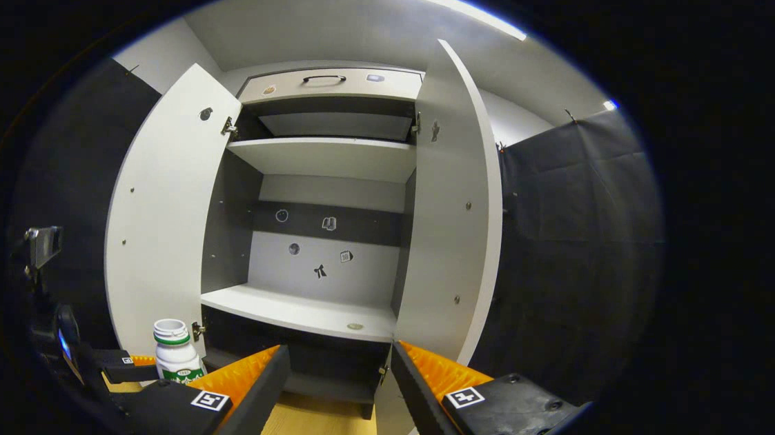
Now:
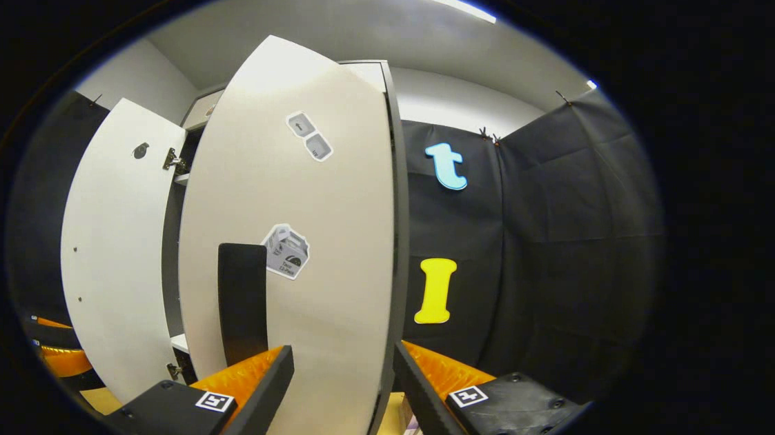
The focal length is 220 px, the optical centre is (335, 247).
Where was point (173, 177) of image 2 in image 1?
[227, 142]
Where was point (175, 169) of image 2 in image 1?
[230, 135]
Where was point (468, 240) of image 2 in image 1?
hidden
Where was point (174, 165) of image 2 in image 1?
[230, 132]
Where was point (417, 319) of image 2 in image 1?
hidden
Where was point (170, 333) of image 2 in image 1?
[203, 289]
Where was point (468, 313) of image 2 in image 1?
hidden
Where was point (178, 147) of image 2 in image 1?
[234, 117]
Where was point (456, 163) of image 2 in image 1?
hidden
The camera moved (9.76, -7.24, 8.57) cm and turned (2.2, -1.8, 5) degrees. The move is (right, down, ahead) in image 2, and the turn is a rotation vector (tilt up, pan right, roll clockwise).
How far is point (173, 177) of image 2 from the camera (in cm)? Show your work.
Same point in image 1: (227, 142)
Lens distortion: too large to triangulate
Depth: about 40.2 cm
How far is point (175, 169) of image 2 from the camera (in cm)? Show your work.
Same point in image 1: (230, 135)
Lens distortion: too large to triangulate
Depth: about 39.9 cm
